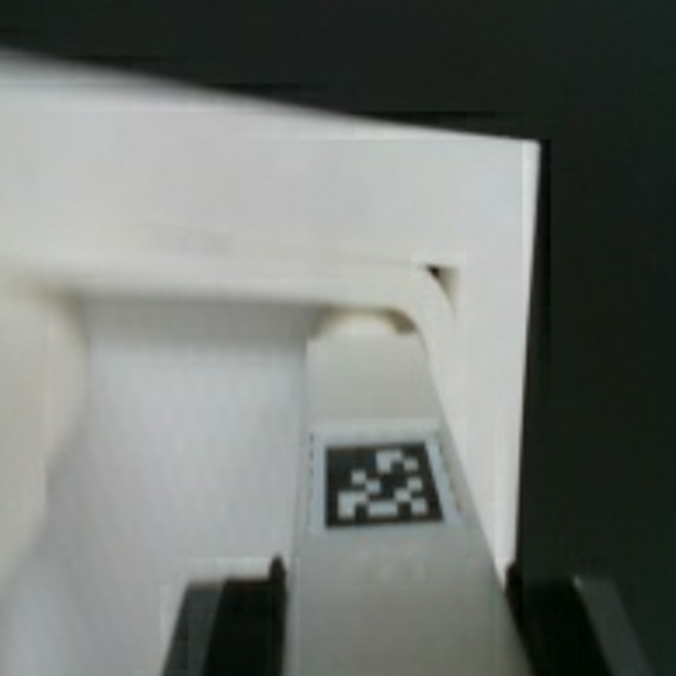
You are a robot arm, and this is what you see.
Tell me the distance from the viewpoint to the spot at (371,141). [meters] 0.15 m
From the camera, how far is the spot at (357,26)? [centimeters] 17 cm
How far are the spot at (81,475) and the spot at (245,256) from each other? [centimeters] 8 cm
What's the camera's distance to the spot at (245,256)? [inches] 6 in
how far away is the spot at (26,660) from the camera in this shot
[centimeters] 19 cm
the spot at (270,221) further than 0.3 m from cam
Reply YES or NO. NO
